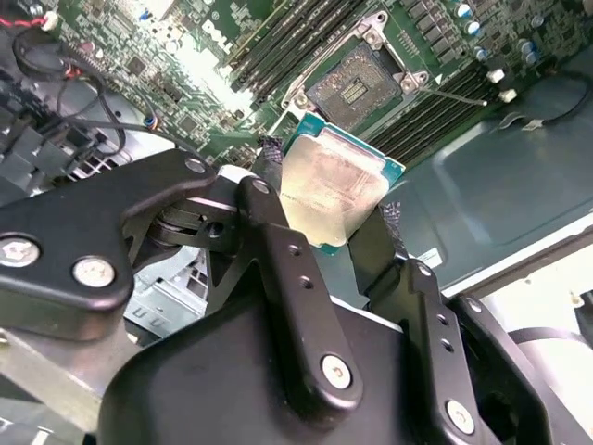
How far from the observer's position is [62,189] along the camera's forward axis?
0.073 metres

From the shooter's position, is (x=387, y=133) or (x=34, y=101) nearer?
(x=34, y=101)

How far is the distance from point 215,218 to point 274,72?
216 millimetres

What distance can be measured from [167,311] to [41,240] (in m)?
0.293

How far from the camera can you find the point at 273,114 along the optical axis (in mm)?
308

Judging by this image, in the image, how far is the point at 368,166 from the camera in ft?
0.461

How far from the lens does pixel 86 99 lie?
0.303 m

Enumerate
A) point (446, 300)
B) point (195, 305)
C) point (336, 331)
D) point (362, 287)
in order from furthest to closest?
point (195, 305), point (362, 287), point (446, 300), point (336, 331)

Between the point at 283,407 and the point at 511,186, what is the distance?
0.789 ft

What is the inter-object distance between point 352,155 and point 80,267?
103mm

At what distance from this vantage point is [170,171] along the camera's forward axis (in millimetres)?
96

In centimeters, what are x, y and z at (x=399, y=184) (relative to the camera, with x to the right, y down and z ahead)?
(9.5, -3.2, 33.4)

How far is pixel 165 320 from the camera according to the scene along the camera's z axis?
33.9cm

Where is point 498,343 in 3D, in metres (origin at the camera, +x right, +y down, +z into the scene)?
(0.056, 0.033, 0.099)

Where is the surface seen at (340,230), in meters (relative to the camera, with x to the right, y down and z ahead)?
(0.019, 0.004, 0.155)

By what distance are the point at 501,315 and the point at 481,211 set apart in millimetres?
171

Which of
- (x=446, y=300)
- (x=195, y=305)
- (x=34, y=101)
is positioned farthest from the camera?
(x=195, y=305)

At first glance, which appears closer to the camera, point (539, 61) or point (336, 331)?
point (336, 331)

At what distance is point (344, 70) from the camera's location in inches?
11.11

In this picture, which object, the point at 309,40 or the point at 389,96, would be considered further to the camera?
the point at 389,96

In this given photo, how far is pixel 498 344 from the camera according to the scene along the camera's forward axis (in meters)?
0.099

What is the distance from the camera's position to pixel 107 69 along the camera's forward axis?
290 mm

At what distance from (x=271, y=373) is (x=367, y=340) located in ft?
0.092
